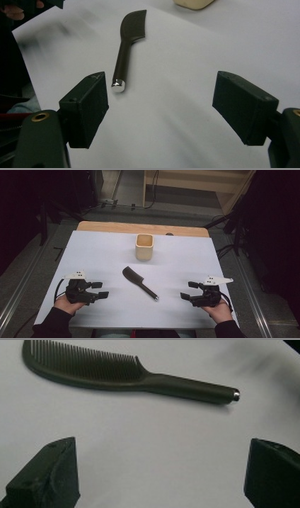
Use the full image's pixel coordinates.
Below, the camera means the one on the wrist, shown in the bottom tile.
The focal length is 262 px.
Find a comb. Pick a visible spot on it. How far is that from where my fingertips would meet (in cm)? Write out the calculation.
Where the fingertips would meet: at (158, 456), depth ≈ 11.2 cm
Comb: at (121, 369), depth ≈ 24.4 cm
Forward = object depth − fingertip depth = 24.4 − 11.2 = 13.2 cm
Right of the fingertips ≈ -2.3 cm
Down from the fingertips ≈ -7.9 cm
Straight-line distance = √(forward² + right² + down²) = √(13.2² + (-2.3)² + (-7.9)²) = 15.6 cm
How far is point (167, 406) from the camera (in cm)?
25.3
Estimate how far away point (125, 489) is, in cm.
18.3
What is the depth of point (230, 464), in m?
0.249
